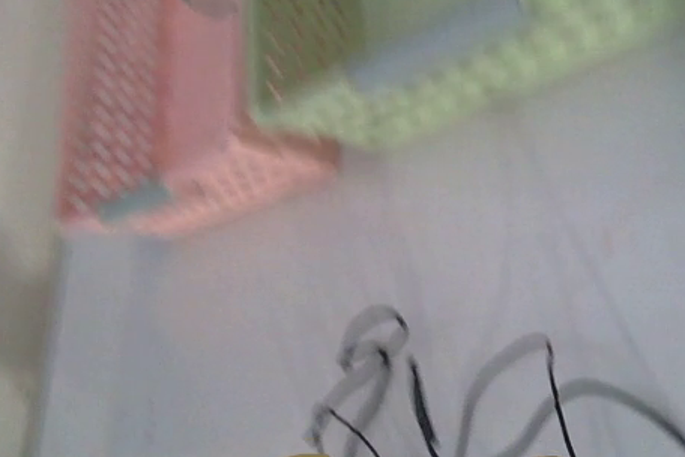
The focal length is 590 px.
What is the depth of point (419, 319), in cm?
31.0
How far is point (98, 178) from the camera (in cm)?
43.6
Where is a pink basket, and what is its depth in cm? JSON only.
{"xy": [206, 155], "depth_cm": 30.4}
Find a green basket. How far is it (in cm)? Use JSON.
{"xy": [397, 20], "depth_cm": 34.0}
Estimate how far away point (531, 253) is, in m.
0.275
